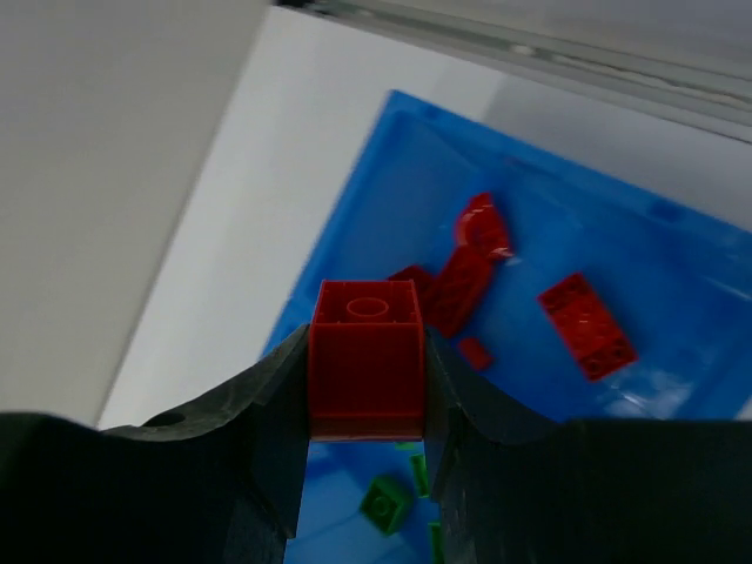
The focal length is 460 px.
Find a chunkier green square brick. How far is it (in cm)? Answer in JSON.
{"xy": [388, 502], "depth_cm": 35.4}
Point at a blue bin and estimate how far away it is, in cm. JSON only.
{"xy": [670, 267], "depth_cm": 27.8}
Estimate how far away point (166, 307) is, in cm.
60.8
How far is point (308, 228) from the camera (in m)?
0.470
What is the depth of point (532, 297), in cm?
32.6
